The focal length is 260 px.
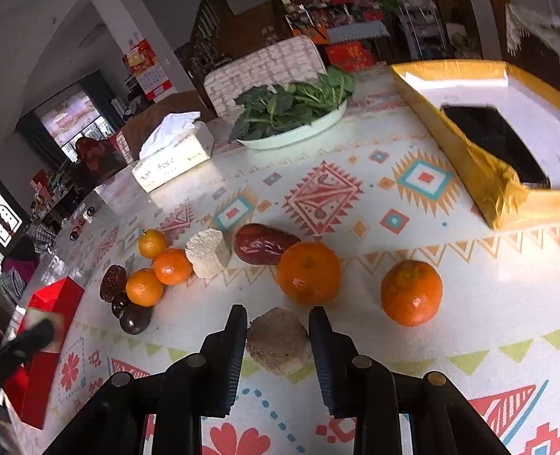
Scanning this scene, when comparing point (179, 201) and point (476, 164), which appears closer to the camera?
point (476, 164)

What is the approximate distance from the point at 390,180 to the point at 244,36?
13.373ft

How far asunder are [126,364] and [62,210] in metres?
4.535

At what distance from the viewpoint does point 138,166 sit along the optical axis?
0.392 metres

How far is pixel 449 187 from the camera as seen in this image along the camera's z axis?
0.168 m

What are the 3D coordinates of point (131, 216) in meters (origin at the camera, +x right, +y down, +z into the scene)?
(-0.260, -0.023, 0.391)

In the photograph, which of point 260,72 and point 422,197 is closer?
point 422,197

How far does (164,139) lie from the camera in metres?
0.402

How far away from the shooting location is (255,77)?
76.0cm

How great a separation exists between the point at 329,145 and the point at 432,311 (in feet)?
0.739

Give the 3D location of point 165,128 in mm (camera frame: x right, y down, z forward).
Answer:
(-204, -182, 401)

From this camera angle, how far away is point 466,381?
8.0 centimetres

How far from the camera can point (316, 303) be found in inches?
5.30

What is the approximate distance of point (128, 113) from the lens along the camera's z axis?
2.504m

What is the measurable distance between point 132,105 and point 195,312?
3224 mm

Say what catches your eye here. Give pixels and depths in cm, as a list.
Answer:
- oranges (309, 272): 13.2 cm
- browner chunk (278, 346): 10.9 cm

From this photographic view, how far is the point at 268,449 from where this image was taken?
93 millimetres

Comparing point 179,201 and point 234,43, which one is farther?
point 234,43
